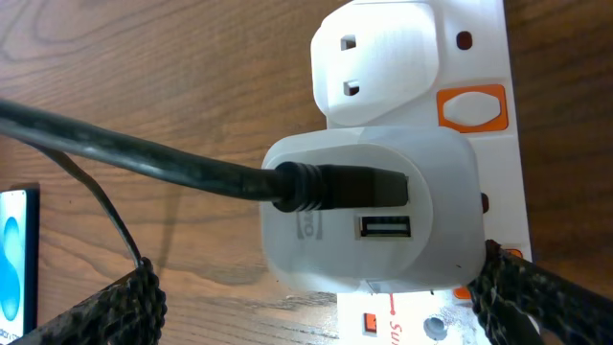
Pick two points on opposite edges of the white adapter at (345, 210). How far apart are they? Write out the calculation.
Real span ≈ 6.2 cm
Edges: (262, 213), (482, 207)
Span in pixels = √((482 − 262)² + (213 − 207)²) = 220 px
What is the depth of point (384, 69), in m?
0.109
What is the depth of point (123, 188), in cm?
23.7
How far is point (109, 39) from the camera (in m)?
0.255
